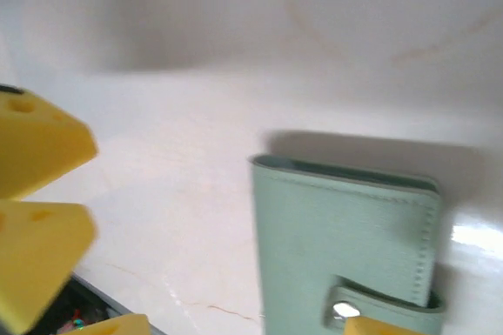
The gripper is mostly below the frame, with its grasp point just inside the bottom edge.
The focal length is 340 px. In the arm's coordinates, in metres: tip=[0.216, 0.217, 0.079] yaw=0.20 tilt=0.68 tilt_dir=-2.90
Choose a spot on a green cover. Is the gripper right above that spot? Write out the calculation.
Green cover: at (346, 234)
Going straight down, the gripper lands at: (334, 246)
Offset right in the image ≈ 0.004 m
Offset up in the image ≈ 0.007 m
Image right, in the arm's axes = (cos(yaw), sin(yaw)) = (cos(0.20), sin(0.20)) = (0.980, 0.199)
Image up, in the arm's axes = (-sin(yaw), cos(yaw)) = (-0.199, 0.980)
Move = offset right · image right + offset up · image up = 0.004 · (0.980, 0.199) + 0.007 · (-0.199, 0.980) = (0.003, 0.008) m
Goal = tip + move = (0.216, 0.217) + (0.003, 0.008) = (0.219, 0.225) m
Length of the move = √(0.003² + 0.008²) = 0.009 m
Lined up (within 0.02 m)? 0.009 < 0.02, so yes
